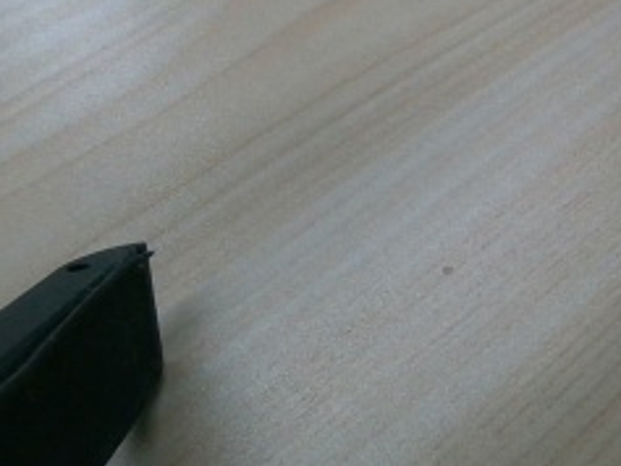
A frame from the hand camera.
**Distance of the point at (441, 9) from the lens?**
13.3 cm

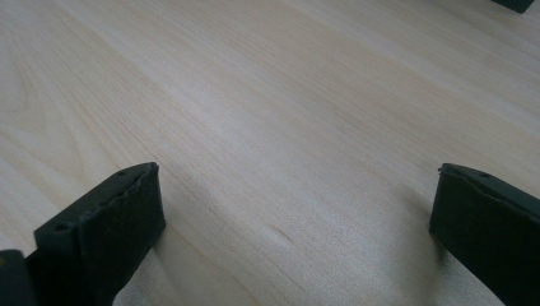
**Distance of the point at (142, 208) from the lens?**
7.3 cm

